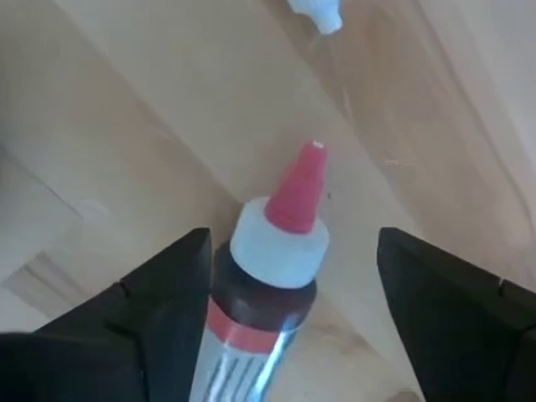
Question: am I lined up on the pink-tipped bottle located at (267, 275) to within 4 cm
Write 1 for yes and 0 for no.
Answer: 1

